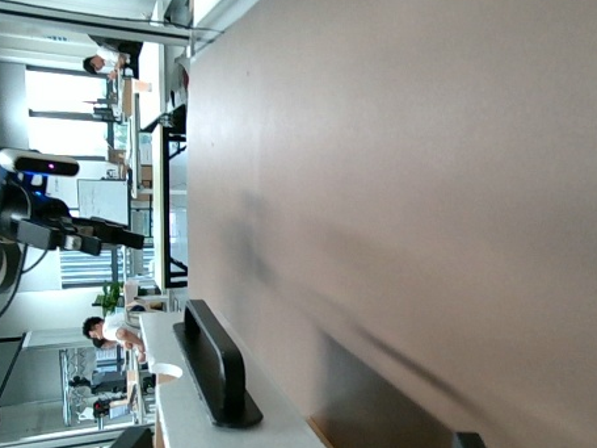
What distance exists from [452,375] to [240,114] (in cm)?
65.5

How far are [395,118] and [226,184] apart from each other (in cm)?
64.6

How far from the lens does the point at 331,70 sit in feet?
1.713

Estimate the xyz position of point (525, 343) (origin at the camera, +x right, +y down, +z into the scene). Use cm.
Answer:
(12.6, 6.6, 26.8)

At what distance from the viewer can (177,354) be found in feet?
1.260

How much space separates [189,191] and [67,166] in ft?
2.664

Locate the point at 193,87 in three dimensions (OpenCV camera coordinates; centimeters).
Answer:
(-26.9, -35.1, 136.2)

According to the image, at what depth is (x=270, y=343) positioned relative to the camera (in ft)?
2.408

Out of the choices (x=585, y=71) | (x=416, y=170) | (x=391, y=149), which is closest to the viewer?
(x=585, y=71)

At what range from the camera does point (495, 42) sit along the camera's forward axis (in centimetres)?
29.3

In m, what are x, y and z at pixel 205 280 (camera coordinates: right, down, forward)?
(-0.224, 0.138, 1.246)

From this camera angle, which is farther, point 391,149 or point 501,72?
point 391,149

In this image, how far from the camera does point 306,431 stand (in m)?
0.272

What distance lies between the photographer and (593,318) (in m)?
0.227

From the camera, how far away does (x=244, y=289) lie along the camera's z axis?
2.871ft

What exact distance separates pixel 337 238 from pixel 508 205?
241 mm

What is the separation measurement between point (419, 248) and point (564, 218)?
0.134m

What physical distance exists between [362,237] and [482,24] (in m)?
0.208

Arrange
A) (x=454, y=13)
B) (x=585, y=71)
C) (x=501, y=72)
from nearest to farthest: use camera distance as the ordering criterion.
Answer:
(x=585, y=71) → (x=501, y=72) → (x=454, y=13)

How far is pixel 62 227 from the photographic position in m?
0.653

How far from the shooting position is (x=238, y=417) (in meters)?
0.278

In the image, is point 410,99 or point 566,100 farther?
point 410,99

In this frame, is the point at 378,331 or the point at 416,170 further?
the point at 378,331
